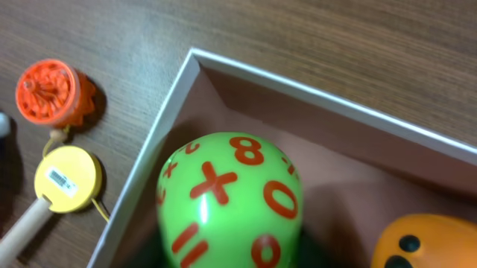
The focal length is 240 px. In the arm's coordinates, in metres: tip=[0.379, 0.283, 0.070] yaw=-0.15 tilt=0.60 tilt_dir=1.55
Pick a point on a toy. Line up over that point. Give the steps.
Toy: pixel (231, 194)
Spot straight below the gripper: (235, 221)
Error right in the image: about 0.001 m
Error up in the image: about 0.012 m
Image right, in the arm's axes = (cos(yaw), sin(yaw)) = (cos(-0.15), sin(-0.15)) = (0.989, -0.149)
Image up, in the arm's axes = (-sin(yaw), cos(yaw)) = (0.149, 0.989)
Move = error right * image right + error up * image up = 0.001 * (0.989, -0.149) + 0.012 * (0.149, 0.989) = (0.003, 0.012) m
Goal = tip + move = (0.379, 0.283) + (0.003, 0.012) = (0.382, 0.295) m
Distance to move = sqrt(0.003^2 + 0.012^2) = 0.012 m
Lined up before the move (within 0.02 m)? 0.012 < 0.02, so yes
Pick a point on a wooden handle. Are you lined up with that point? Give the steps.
Wooden handle: pixel (27, 226)
Spot straight below the gripper: (235, 221)
Error right in the image: about -0.161 m
Error up in the image: about -0.022 m
Image right, in the arm's axes = (cos(yaw), sin(yaw)) = (cos(-0.15), sin(-0.15)) = (0.989, -0.149)
Image up, in the arm's axes = (-sin(yaw), cos(yaw)) = (0.149, 0.989)
Move = error right * image right + error up * image up = -0.161 * (0.989, -0.149) + (-0.022) * (0.149, 0.989) = (-0.163, 0.002) m
Goal = tip + move = (0.379, 0.283) + (-0.163, 0.002) = (0.216, 0.285) m
Distance to move = sqrt((-0.163)^2 + 0.002^2) = 0.163 m
Lined up (within 0.02 m)? 0.163 >= 0.02, so no
